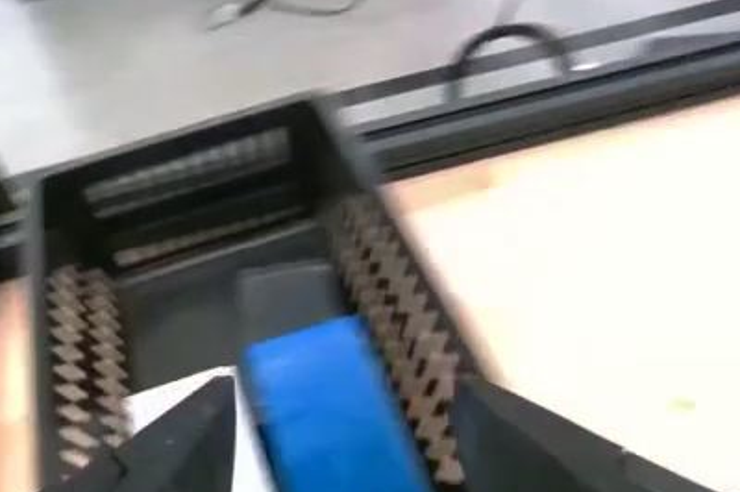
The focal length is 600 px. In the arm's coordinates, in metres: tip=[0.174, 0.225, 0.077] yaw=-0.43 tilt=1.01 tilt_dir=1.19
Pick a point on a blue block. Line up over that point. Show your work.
Blue block: pixel (328, 433)
Spot straight below the gripper: (342, 489)
Gap right in the image ≈ -0.004 m
Gap up in the image ≈ 0.015 m
Image right, in the arm's axes = (cos(yaw), sin(yaw)) = (cos(-0.43), sin(-0.43)) = (0.909, -0.417)
Image up, in the arm's axes = (-sin(yaw), cos(yaw)) = (0.417, 0.909)
Move = gap right · image right + gap up · image up = -0.004 · (0.909, -0.417) + 0.015 · (0.417, 0.909) = (0.003, 0.015) m
Goal = tip + move = (0.174, 0.225) + (0.003, 0.015) = (0.177, 0.240) m
Length of the move = √(0.003² + 0.015²) = 0.015 m
Already lined up (within 0.02 m)? 0.015 < 0.02, so yes
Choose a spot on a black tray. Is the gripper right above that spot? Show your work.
Black tray: pixel (189, 156)
Spot straight below the gripper: (342, 489)
Gap right in the image ≈ -0.051 m
Gap up in the image ≈ 0.126 m
Image right, in the arm's axes = (cos(yaw), sin(yaw)) = (cos(-0.43), sin(-0.43)) = (0.909, -0.417)
Image up, in the arm's axes = (-sin(yaw), cos(yaw)) = (0.417, 0.909)
Move = gap right · image right + gap up · image up = -0.051 · (0.909, -0.417) + 0.126 · (0.417, 0.909) = (0.006, 0.136) m
Goal = tip + move = (0.174, 0.225) + (0.006, 0.136) = (0.180, 0.361) m
Length of the move = √(0.006² + 0.136²) = 0.136 m
Lined up (within 0.02 m)? 0.136 ≥ 0.02, so no
